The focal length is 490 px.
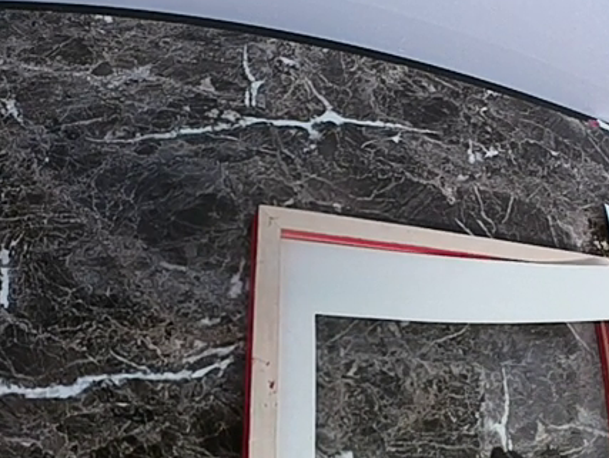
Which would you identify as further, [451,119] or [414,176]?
[451,119]

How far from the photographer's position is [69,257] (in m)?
0.28

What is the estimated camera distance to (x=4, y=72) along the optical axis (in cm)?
32.4

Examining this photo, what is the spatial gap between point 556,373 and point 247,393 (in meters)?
0.25

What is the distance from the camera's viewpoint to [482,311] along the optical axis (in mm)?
353

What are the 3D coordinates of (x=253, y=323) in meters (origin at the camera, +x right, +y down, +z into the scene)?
(-0.030, 0.055, 0.281)

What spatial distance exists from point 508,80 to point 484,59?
0.162ft

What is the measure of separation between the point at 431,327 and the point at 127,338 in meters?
0.20

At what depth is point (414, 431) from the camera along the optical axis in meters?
0.30

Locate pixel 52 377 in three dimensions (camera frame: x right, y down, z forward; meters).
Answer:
(-0.144, 0.086, 0.247)

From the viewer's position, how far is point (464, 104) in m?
0.46

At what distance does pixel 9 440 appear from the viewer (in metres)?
0.22

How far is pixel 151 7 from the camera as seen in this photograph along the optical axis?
1.346ft

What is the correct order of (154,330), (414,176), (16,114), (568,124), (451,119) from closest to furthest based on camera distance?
(154,330) → (16,114) → (414,176) → (451,119) → (568,124)

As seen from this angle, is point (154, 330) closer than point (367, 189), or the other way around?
point (154, 330)

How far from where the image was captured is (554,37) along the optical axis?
1.478ft

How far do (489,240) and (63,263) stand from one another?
1.013 ft

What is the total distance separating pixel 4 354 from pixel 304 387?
0.18 m

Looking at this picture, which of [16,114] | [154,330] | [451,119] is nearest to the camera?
[154,330]

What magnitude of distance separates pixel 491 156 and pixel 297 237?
0.740ft

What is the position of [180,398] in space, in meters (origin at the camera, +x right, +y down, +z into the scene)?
(-0.071, 0.098, 0.265)

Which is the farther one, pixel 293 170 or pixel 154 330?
pixel 293 170

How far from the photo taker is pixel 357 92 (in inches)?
16.43
